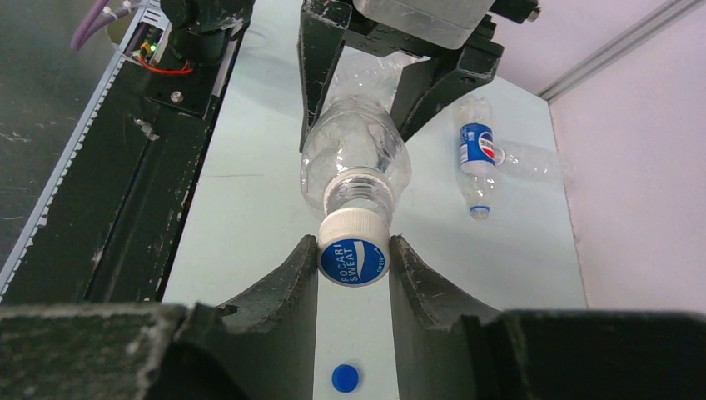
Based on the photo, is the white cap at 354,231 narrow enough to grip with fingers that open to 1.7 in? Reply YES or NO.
YES
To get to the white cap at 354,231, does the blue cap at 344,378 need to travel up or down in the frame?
up
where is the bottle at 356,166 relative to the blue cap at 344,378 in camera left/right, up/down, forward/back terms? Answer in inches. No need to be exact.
1 in to the right / 9 in up / 10 in back
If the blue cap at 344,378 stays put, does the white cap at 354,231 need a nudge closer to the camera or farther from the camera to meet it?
farther
